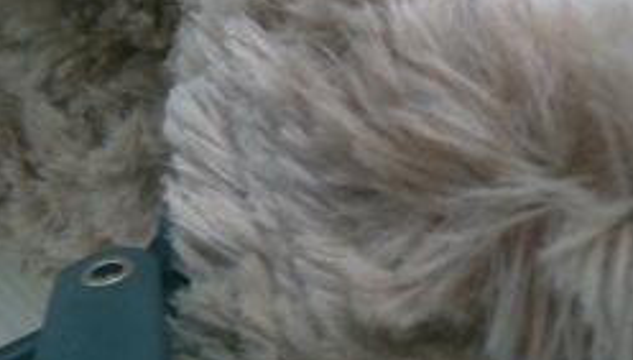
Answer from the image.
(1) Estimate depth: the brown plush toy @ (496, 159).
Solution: 2.6 inches
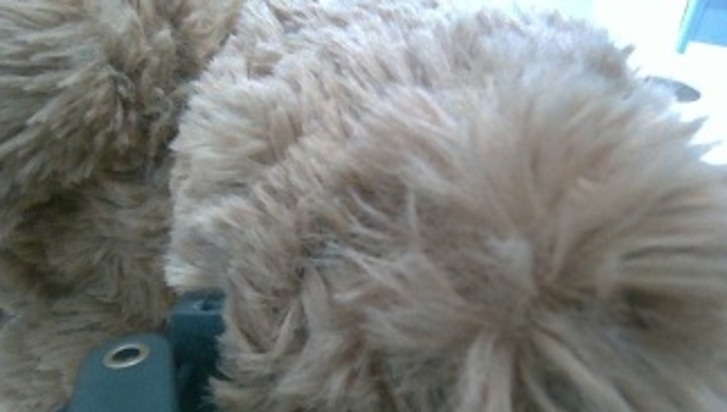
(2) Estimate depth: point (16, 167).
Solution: 4.3 inches
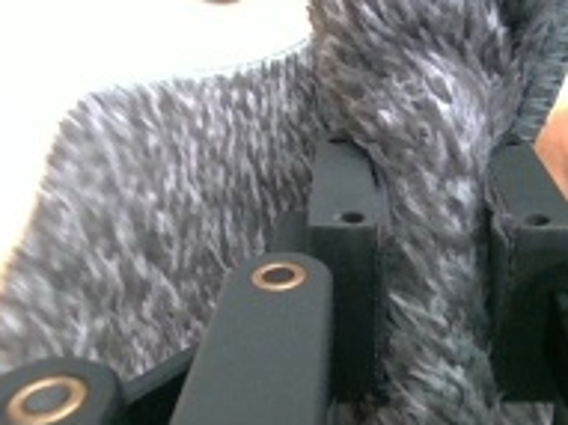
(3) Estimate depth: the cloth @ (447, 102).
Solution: 3.7 inches
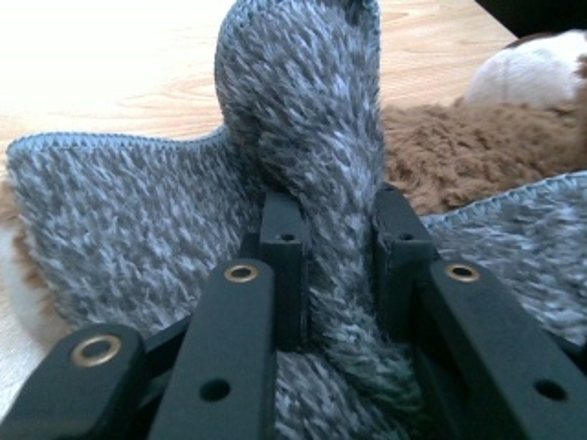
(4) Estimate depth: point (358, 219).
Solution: 3.7 inches
